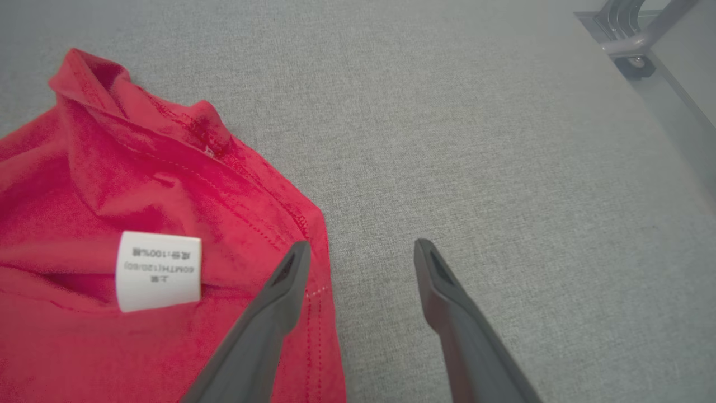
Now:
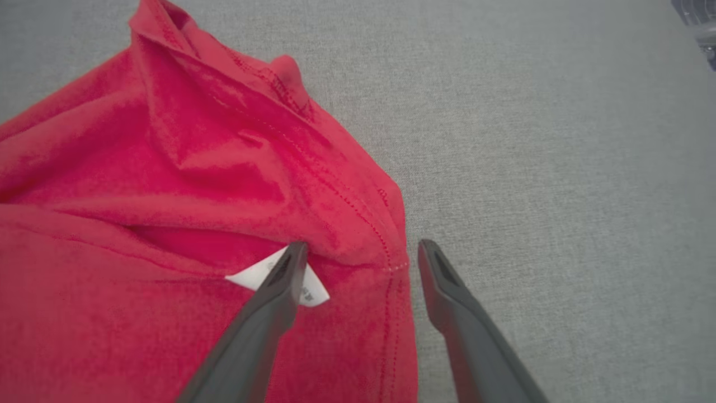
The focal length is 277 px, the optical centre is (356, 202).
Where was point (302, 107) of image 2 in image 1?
[224, 145]
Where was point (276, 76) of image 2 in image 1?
[193, 120]
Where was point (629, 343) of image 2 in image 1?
[565, 345]
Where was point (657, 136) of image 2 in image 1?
[570, 142]
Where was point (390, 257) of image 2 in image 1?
[307, 283]
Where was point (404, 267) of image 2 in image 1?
[322, 292]
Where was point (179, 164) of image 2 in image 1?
[98, 210]
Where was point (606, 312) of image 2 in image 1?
[538, 316]
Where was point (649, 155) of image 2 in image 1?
[563, 161]
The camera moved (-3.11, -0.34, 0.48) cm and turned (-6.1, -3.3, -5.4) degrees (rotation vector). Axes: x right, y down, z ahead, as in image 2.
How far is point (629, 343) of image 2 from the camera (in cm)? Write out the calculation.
In image 1: (565, 345)
Lens distortion: too large to triangulate
Depth ≈ 13.4 cm
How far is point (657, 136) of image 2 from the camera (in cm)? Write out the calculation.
In image 1: (570, 142)
Lens distortion: too large to triangulate
Depth ≈ 16.4 cm
